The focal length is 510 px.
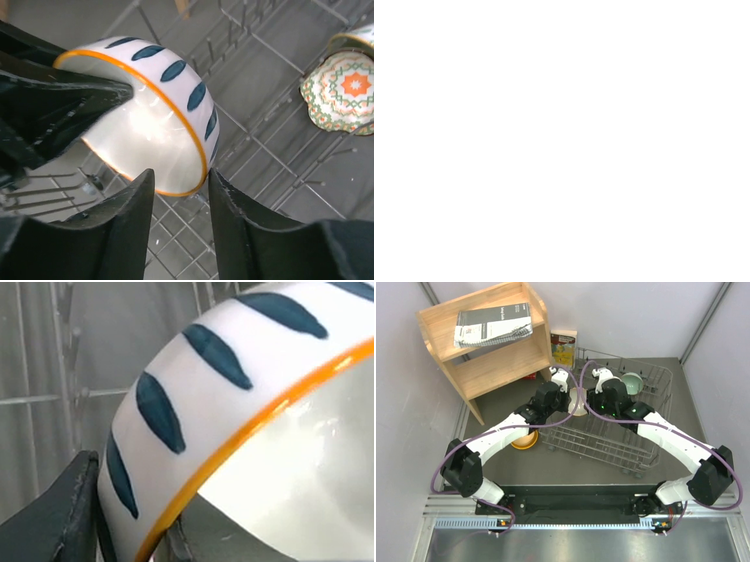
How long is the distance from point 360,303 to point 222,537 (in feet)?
0.166

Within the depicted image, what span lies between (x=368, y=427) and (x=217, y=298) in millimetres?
232

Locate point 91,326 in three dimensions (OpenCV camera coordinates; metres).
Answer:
(-0.067, -0.067, 0.350)

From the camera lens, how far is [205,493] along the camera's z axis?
161 millimetres

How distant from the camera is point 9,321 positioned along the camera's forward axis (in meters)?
0.337

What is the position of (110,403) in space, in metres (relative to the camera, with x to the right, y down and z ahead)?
(-0.052, -0.013, 0.341)

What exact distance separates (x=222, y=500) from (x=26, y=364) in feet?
0.713

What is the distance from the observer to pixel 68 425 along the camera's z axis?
332 mm

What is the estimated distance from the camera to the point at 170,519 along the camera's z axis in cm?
9.3

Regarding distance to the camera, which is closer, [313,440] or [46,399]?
[313,440]

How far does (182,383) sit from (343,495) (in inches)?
3.66

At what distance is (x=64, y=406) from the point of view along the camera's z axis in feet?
1.097

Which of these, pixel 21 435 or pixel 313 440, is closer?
pixel 313 440

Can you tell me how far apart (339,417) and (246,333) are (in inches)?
3.02

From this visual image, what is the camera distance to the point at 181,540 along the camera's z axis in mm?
86

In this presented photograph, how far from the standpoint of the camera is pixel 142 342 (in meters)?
0.356

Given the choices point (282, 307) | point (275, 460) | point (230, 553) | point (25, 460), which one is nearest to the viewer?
point (230, 553)

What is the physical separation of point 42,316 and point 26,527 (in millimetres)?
282

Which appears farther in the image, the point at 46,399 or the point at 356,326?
the point at 46,399

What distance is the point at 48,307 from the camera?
0.346m

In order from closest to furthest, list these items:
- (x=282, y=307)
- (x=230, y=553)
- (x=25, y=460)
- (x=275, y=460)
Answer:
(x=230, y=553) < (x=282, y=307) < (x=275, y=460) < (x=25, y=460)

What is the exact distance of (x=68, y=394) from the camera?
0.336 metres

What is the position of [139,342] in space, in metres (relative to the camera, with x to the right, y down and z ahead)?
(-0.034, -0.056, 0.355)
